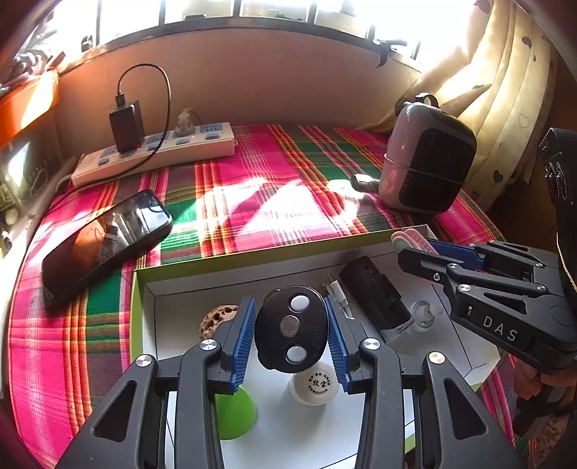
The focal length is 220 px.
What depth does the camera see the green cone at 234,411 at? 8.0 centimetres
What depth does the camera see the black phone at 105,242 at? 15.1 centimetres
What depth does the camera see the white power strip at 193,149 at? 25.0 centimetres
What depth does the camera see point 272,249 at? 13.9 centimetres
